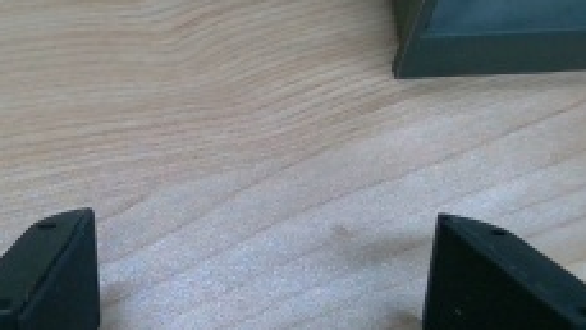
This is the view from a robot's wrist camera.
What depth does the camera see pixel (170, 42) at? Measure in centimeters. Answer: 14.5 centimeters
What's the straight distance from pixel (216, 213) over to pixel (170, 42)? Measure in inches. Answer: 2.1 inches
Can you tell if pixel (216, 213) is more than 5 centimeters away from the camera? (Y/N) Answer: Y
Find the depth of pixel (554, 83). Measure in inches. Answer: 6.0 inches
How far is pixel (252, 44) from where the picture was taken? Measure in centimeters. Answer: 14.8 centimeters
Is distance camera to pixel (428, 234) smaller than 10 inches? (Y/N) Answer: Y
